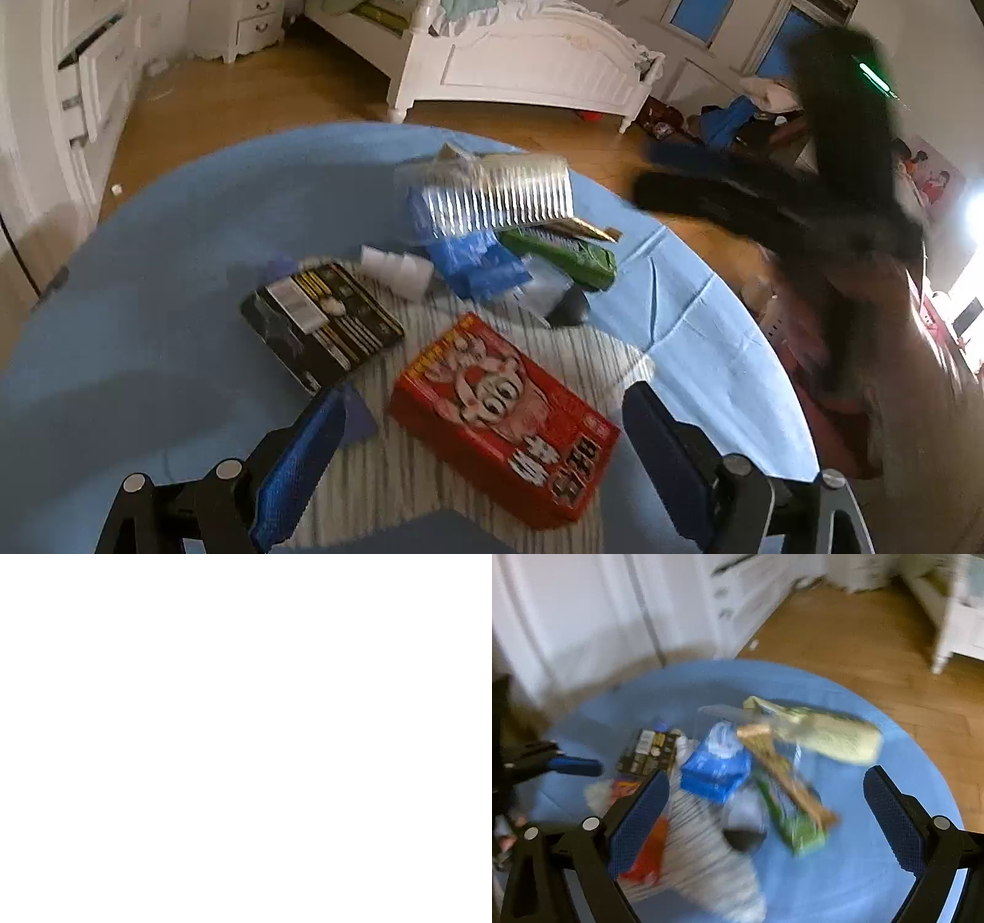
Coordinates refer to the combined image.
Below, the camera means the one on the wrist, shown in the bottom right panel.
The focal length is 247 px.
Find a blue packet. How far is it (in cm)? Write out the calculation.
Location: (716, 773)
Opposite edges: (696, 795), (740, 740)
Apparent size = √((740 − 696)² + (795 − 740)²) = 70 px
Real size ≈ 6.3 cm
Distance from the camera = focal length × real size / apparent size = 247 × 6.3 / 70 = 22.2 cm
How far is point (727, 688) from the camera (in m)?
0.320
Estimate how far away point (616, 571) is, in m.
0.543
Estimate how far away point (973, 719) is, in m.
0.897
